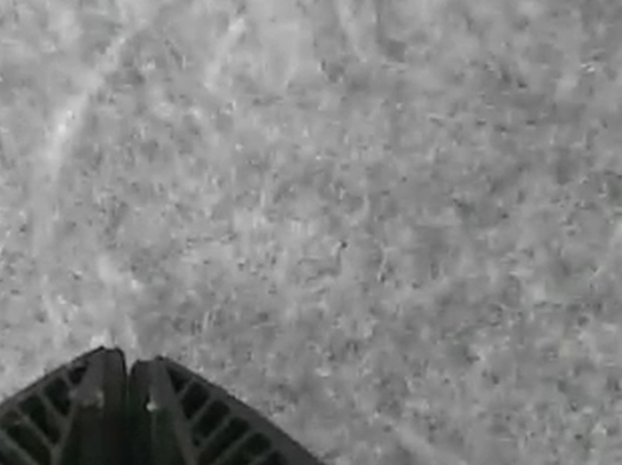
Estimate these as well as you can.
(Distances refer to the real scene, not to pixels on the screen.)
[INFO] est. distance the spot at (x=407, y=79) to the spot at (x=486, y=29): 1.6cm.
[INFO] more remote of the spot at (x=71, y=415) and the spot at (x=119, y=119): The spot at (x=119, y=119).
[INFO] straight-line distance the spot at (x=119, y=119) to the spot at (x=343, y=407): 5.8cm.
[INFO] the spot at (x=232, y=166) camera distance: 14.6cm.
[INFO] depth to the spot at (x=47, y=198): 14.1cm.
